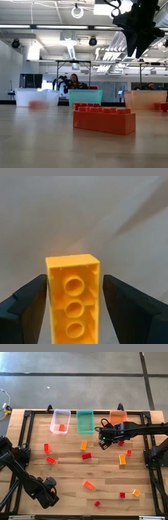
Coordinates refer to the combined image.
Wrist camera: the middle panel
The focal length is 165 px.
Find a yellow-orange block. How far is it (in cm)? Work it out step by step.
Position in the image: (72, 299)
Opposite edges: (50, 299), (98, 299)
Apparent span = 98 - 50 = 48 px
True span: about 3.1 cm
Distance from the camera = focal length * true span / apparent span = 165 * 3.1 / 48 = 10.7 cm
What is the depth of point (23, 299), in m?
0.070
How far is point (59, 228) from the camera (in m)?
0.113
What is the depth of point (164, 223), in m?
0.124
